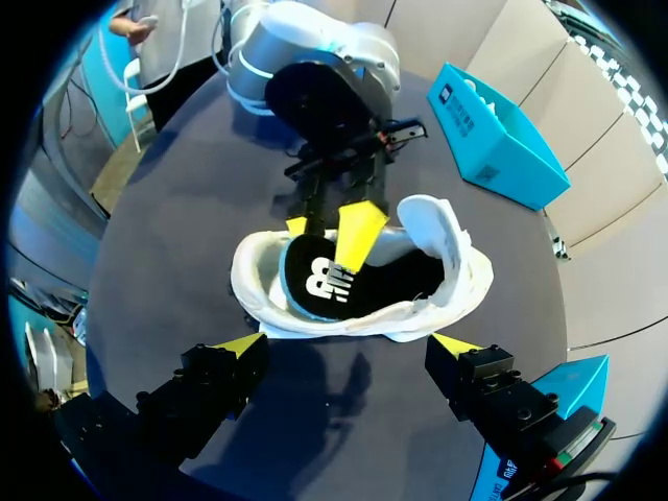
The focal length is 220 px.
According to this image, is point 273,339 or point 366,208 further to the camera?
point 273,339

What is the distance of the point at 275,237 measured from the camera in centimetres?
15.1

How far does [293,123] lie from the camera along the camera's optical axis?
151mm

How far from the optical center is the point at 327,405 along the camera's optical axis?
0.198 m

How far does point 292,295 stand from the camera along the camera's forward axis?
12.1 centimetres

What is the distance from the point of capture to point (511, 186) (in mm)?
363

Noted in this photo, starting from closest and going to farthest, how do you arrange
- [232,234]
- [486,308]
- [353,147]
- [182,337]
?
[353,147] < [182,337] < [232,234] < [486,308]

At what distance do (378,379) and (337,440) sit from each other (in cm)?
9.0

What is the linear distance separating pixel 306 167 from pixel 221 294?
0.165 m

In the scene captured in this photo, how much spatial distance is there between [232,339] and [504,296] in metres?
0.402

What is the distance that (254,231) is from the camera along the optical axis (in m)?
0.251

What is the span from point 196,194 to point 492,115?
504 mm

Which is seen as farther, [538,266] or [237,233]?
[538,266]

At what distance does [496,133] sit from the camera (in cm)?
27.0

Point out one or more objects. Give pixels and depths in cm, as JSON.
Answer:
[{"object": "insole", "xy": [318, 276], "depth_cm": 13.3}]

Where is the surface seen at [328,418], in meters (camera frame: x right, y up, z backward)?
(-0.022, -0.176, -0.193)

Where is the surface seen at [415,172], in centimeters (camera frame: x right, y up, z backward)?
(11.6, 14.6, -34.9)

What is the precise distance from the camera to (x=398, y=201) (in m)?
0.314
